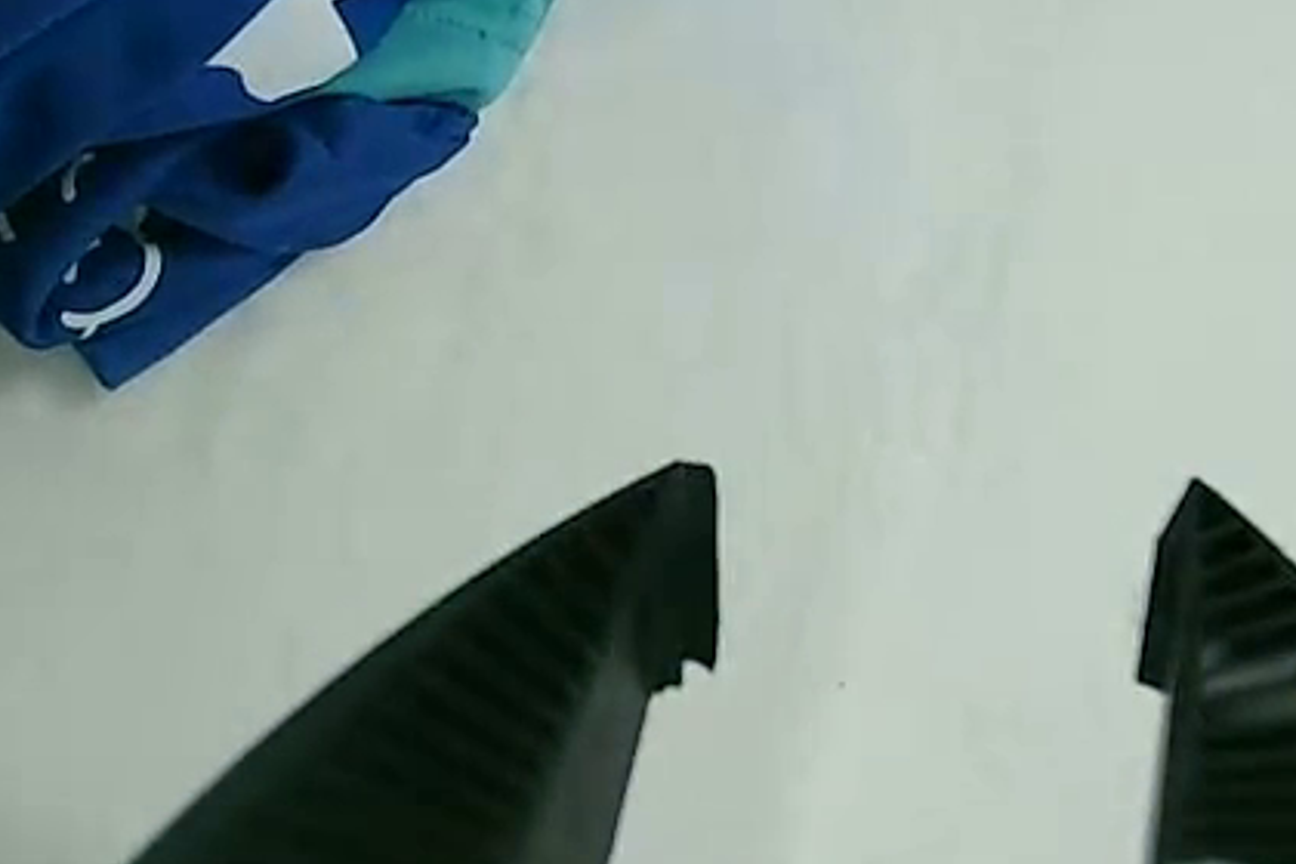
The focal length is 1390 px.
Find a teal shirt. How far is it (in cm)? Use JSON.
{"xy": [458, 35], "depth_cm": 26.2}
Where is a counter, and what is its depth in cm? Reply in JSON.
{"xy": [1164, 35], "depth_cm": 36.3}
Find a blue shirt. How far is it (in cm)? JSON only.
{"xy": [118, 69], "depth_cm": 21.2}
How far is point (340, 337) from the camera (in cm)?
27.1
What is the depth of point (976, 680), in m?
0.298
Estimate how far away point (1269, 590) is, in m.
0.116
